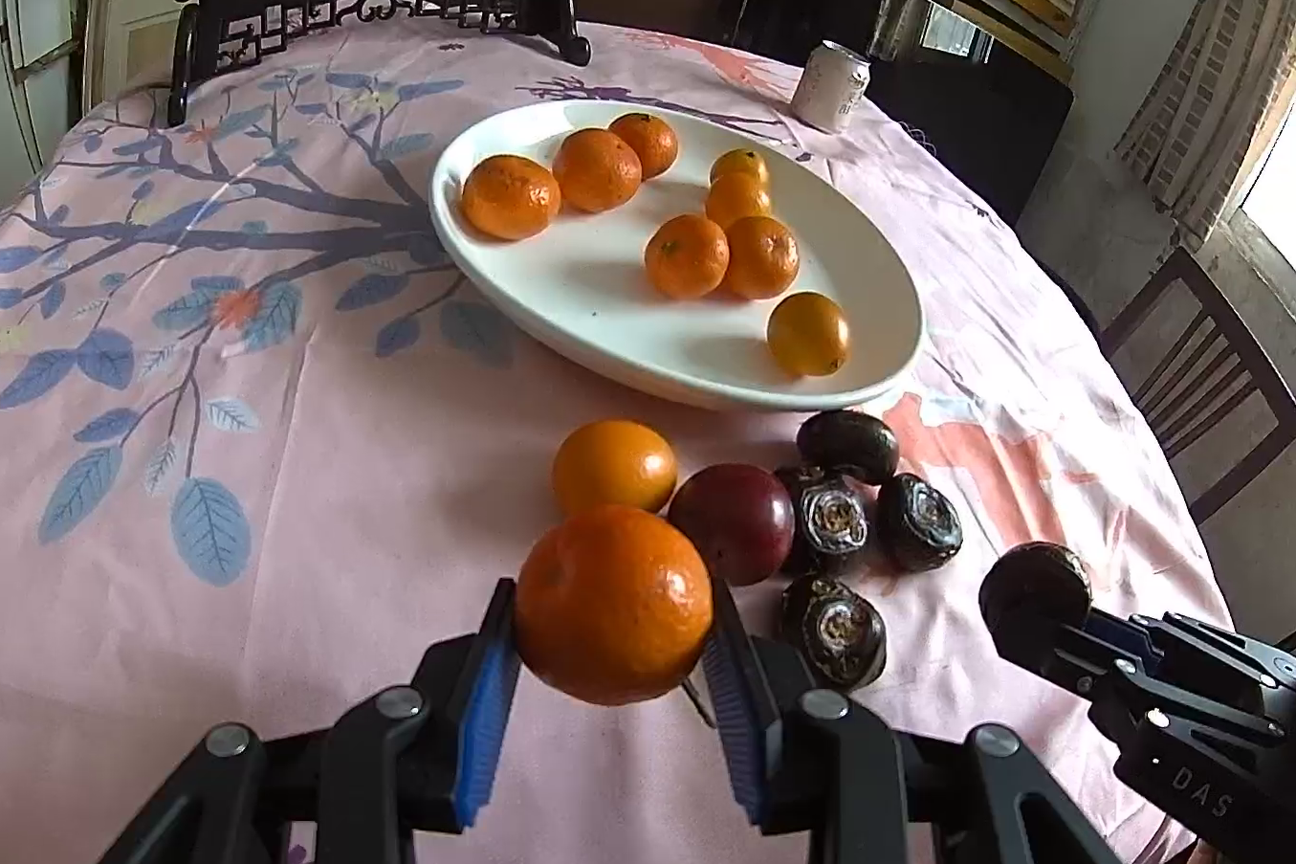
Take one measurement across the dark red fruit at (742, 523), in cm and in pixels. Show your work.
Actual size: about 3.9 cm
Edges: (700, 471), (778, 568)
Size in the image = sqrt((778 - 700)^2 + (568 - 471)^2) = 124 px
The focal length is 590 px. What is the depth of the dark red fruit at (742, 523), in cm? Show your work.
Distance = focal length * actual size / size in the image = 590 * 3.9 / 124 = 18.6 cm
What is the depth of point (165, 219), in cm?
24.7
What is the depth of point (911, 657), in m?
0.187
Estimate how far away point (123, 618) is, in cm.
13.2
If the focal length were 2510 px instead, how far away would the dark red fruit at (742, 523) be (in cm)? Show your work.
Distance = focal length * actual size / size in the image = 2510 * 3.9 / 124 = 78.9 cm
